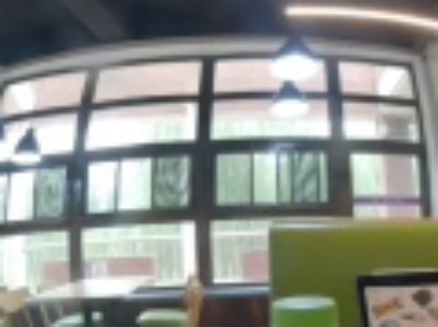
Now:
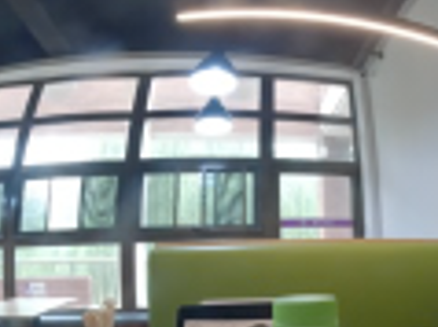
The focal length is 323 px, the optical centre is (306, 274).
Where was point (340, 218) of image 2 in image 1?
[409, 196]
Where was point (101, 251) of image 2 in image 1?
[175, 230]
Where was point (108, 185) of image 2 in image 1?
[180, 166]
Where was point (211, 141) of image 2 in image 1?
[282, 121]
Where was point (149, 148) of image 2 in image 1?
[218, 129]
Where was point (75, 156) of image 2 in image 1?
[143, 138]
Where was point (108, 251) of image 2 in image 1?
[181, 229]
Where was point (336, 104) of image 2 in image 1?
[397, 84]
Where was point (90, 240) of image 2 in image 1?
[163, 219]
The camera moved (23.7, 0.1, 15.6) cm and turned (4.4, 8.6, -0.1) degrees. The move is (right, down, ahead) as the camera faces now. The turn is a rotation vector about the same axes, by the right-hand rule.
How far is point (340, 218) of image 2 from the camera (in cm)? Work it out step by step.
In image 1: (409, 196)
Lens distortion: too large to triangulate
Estimated depth ≈ 329.0 cm
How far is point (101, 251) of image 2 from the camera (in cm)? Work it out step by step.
In image 1: (175, 230)
Lens distortion: too large to triangulate
Estimated depth ≈ 261.3 cm
